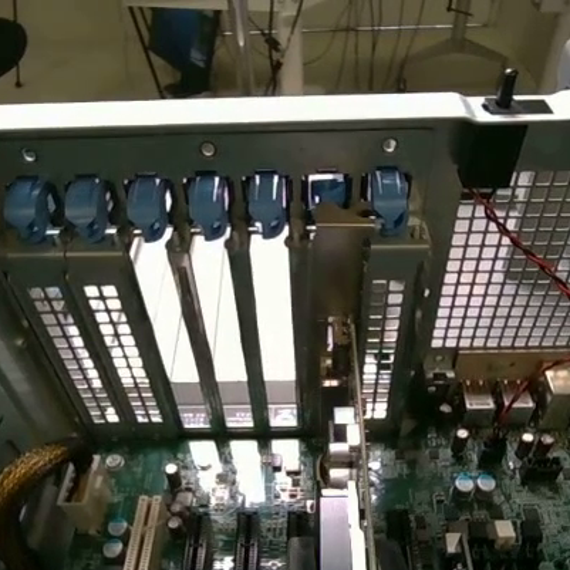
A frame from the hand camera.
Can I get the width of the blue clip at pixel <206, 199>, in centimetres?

My estimate is 1.3 centimetres.

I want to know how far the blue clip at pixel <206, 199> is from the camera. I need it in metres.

Roughly 0.183 metres from the viewpoint.

